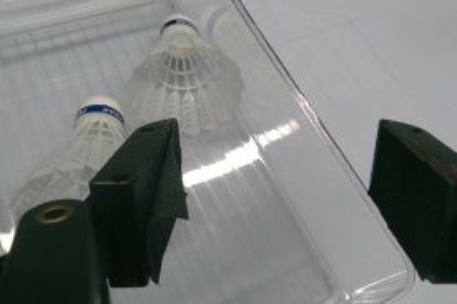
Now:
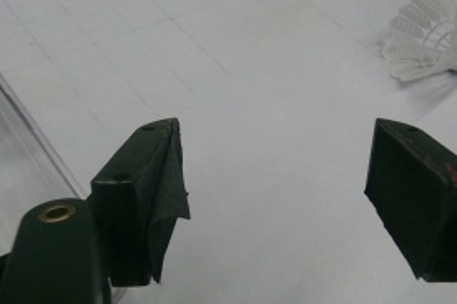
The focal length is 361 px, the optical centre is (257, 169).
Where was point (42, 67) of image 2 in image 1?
[253, 61]
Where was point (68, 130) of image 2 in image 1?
[278, 121]
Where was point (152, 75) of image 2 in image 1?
[337, 79]
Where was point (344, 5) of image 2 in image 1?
out of view
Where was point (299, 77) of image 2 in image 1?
out of view
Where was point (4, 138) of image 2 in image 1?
[232, 122]
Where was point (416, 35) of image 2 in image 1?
out of view
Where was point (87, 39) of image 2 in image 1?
[284, 37]
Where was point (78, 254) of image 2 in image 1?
on the gripper
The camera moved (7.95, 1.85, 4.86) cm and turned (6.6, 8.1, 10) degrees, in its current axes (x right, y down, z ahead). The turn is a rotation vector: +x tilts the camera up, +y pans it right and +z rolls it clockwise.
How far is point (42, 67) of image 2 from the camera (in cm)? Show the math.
Same point in image 1: (253, 61)
Lens distortion: small
Corrected for the turn = (253, 61) rotated by (-6.6, -8.1, -10) degrees = (188, 110)
Disparity in x = 188 - 42 = 146 px
Pixels from centre = 188 - 257 = -69 px
Depth = (focal length · move right - pixels from centre · move ahead) / disparity = (361 · 7.95 - (-69) · 4.86) / 146 = (2869.95 - (-335.34)) / 146 = 3205.29 / 146 = 22.0 cm
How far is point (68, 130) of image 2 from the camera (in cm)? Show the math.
Same point in image 1: (278, 121)
Lens distortion: small
Corrected for the turn = (278, 121) rotated by (-6.6, -8.1, -10) degrees = (222, 164)
Disparity in x = 222 - 68 = 154 px
Pixels from centre = 222 - 257 = -35 px
Depth = (focal length · move right - pixels from centre · move ahead) / disparity = (361 · 7.95 - (-35) · 4.86) / 154 = (2869.95 - (-170.1)) / 154 = 3040.05 / 154 = 19.7 cm
